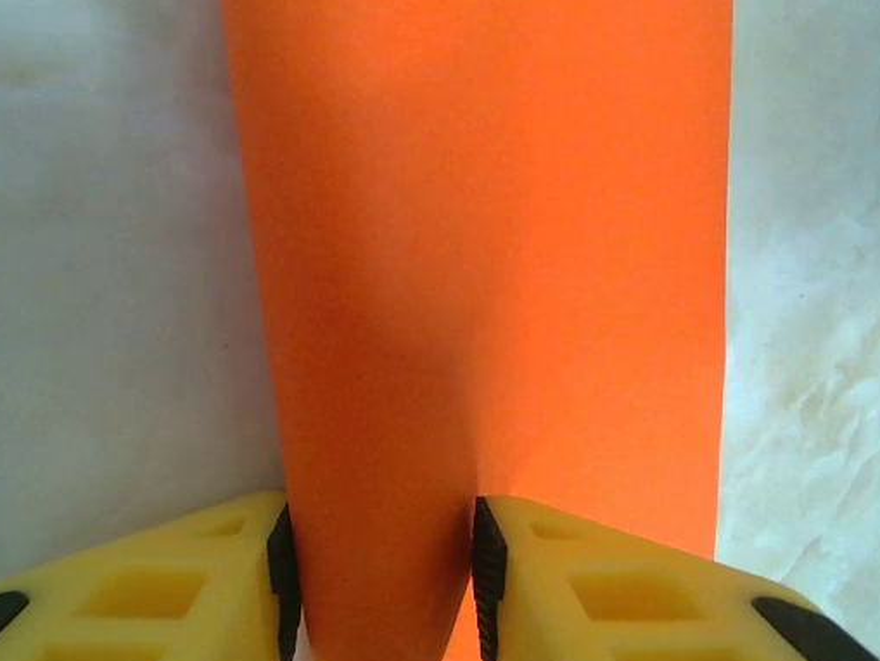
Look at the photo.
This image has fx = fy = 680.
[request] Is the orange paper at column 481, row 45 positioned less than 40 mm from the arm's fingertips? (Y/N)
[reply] N
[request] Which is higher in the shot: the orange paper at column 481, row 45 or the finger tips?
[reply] the orange paper at column 481, row 45
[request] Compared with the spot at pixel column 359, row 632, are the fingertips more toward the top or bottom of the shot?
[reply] top
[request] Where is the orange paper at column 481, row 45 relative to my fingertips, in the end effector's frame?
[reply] right: 12 mm / up: 60 mm / forward: 22 mm
